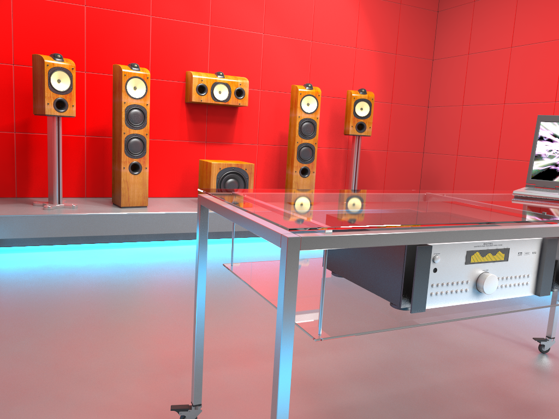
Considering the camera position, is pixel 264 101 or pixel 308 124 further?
pixel 264 101

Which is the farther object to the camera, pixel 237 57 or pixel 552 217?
pixel 237 57

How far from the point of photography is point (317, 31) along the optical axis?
15.1 ft

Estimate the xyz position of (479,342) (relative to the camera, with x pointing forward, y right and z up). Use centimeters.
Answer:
(212, 87, -58)

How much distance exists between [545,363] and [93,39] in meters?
3.70

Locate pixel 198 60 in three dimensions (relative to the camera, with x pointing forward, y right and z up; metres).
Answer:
(4.18, -0.70, 1.28)

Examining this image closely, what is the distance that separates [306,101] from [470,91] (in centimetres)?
180

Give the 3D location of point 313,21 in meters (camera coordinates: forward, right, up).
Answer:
(4.57, 0.32, 1.78)

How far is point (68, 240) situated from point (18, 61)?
1.42 meters

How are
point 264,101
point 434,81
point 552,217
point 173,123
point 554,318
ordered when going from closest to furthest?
point 552,217 → point 554,318 → point 173,123 → point 264,101 → point 434,81

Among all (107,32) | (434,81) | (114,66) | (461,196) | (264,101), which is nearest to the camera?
(461,196)

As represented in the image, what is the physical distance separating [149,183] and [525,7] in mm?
3608

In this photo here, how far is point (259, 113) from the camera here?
4.49 metres

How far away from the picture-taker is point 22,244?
329 centimetres

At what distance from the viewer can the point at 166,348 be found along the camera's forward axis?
189 centimetres

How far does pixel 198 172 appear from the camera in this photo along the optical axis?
160 inches

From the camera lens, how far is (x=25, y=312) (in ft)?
7.06

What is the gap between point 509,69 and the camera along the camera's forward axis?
4380 millimetres

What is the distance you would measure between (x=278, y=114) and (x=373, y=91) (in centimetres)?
111

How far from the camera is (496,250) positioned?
1.09 metres

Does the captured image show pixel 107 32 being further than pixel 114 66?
Yes

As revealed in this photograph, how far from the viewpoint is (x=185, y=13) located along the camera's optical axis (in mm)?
4069

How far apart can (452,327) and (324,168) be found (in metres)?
2.80
